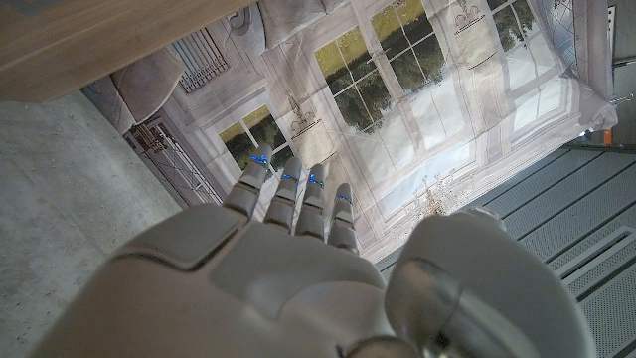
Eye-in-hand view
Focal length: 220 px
Relative to the camera, the surface at (93,205) sits at a depth of 52.4 cm.
Of the surface at (162,142) and the surface at (538,166), the one sitting further away is the surface at (538,166).
In camera coordinates, the surface at (101,40) has a depth of 43.1 cm.
In this image, the depth of the surface at (91,142) is roughly 60.6 cm.
From the lens, the surface at (367,164) is about 71.3 cm away.
The 3D distance between the surface at (93,205) and the surface at (155,201) comes to 15.9 cm.
The surface at (155,201) sits 68.0 cm from the camera.
Measured in 3D, the distance from the surface at (367,164) to the surface at (162,142) is 60.2 cm.
